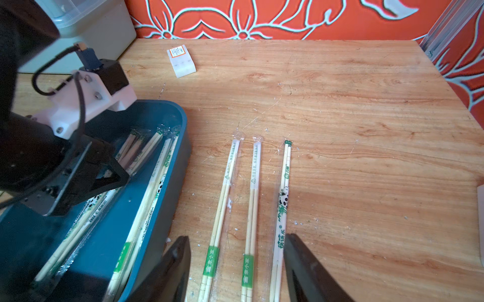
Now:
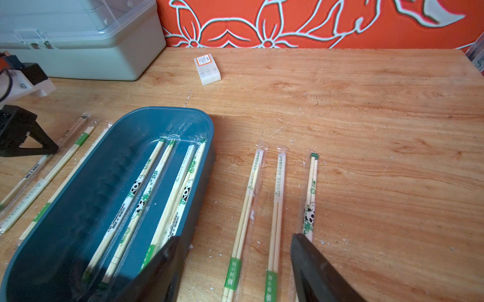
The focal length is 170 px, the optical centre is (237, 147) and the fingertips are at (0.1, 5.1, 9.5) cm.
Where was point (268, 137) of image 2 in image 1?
[244, 127]
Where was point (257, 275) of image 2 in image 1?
[235, 260]
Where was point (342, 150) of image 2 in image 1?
[313, 136]
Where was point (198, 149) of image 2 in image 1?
[173, 143]
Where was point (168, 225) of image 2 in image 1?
[143, 220]
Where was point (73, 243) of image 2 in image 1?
[40, 250]
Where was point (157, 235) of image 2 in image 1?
[132, 232]
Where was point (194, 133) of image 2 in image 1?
[168, 126]
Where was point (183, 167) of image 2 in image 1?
[160, 162]
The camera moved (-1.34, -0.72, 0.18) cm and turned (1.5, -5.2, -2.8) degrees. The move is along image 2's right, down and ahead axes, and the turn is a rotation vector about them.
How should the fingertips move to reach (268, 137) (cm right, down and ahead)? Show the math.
Match in image 1: (244, 127)
Lens distortion: small
With the camera's turn undone = (244, 127) rotated by (-1.5, 5.2, 2.8) degrees = (260, 132)
Shift in x = 260 − 268 = -8 px, too small to triangulate
Depth ≈ 29.5 cm
Right of the camera = (x − centre x) × depth ÷ focal length = (268 − 237) × 29.5 ÷ 170 = 5.4 cm
Down from the camera = (y − centre y) × depth ÷ focal length = (137 − 147) × 29.5 ÷ 170 = -1.7 cm
From the fingertips = (right, down, depth) − fingertips = (5.4, -1.7, 29.5) − (0.1, 5.1, 9.5) = (5.3, -6.8, 20.0) cm
Between the fingers? no
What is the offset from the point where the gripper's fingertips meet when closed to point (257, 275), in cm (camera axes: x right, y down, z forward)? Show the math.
Match in image 1: (235, 260)
Lens distortion: small
With the camera's turn undone = (235, 260) rotated by (-1.5, 5.2, 2.8) degrees = (245, 267)
Shift in x = 245 − 257 = -12 px
Pixels from centre = 245 − 237 = 8 px
Depth = (focal length × move right − pixels from centre × move ahead) ÷ shift = (170 × (-1.34) − 8 × 0.18) ÷ (-12) = (-227.8 − 1.44) ÷ (-12) = -229.24 ÷ (-12) = 19.1 cm
Right of the camera ≈ 2.3 cm
Down from the camera ≈ 13.5 cm
From the fingertips = (right, down, depth) − fingertips = (2.3, 13.5, 19.1) − (0.1, 5.1, 9.5) = (2.2, 8.4, 9.6) cm
Between the fingers? no
